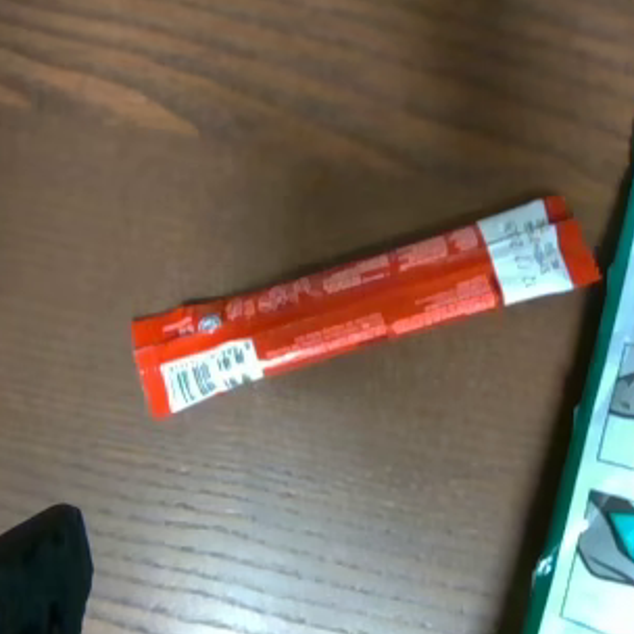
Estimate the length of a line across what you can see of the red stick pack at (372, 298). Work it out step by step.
True size ≈ 15.7 cm
Edge pixels: (140, 371), (580, 234)
Apparent size = √((580 - 140)² + (371 - 234)²) = 461 px
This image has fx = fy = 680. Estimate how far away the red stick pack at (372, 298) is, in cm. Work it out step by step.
Distance = focal length × true size / apparent size = 680 × 15.7 / 461 = 23.2 cm
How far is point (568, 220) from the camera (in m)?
0.234
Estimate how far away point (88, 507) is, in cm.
22.8
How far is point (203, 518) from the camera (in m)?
0.228
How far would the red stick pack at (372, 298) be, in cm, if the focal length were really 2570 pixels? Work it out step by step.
Distance = focal length × true size / apparent size = 2570 × 15.7 / 461 = 87.5 cm
